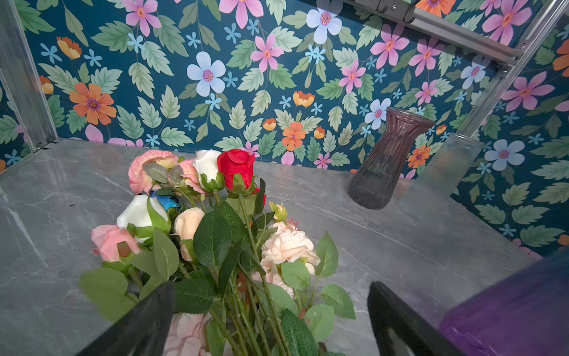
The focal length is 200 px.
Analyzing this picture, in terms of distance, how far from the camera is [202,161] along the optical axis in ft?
0.933

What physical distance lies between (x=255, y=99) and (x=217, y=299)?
1.466ft

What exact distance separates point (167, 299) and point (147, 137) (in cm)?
54.2

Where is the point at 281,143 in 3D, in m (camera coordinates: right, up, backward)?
(0.026, 0.104, -0.595)

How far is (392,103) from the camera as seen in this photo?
0.600 m

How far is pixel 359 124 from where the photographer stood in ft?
2.016

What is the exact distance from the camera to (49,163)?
0.373 m

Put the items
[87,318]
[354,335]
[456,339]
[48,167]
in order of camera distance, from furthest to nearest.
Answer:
[48,167] → [354,335] → [87,318] → [456,339]

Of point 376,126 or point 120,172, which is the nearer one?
point 120,172

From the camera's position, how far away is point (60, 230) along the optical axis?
0.276 metres

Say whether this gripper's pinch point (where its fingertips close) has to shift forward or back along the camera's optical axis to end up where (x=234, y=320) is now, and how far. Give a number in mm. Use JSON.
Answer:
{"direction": "forward", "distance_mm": 109}

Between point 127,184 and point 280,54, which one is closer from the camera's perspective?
point 127,184

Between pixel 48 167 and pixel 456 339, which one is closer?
pixel 456 339

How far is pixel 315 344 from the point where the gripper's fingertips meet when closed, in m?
0.141

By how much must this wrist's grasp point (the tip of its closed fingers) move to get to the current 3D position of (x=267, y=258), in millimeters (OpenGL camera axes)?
(-6, -33, -134)

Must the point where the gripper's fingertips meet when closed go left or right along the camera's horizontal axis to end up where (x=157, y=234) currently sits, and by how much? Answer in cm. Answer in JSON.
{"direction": "left", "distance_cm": 12.0}

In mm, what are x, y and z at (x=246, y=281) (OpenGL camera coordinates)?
(-30, -106, -222)

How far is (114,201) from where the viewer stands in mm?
336

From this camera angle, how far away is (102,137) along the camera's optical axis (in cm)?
49.3

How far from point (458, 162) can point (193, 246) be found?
1.858 ft

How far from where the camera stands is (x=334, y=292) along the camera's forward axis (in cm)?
22.7

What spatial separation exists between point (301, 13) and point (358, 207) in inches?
17.38

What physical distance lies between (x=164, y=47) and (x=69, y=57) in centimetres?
18.7

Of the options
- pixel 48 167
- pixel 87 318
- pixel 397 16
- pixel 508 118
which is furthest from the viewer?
pixel 508 118

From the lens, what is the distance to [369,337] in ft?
0.835

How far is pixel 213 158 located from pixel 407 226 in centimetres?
47.1

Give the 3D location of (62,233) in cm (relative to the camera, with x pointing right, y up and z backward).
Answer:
(-28.9, -6.7, -27.2)
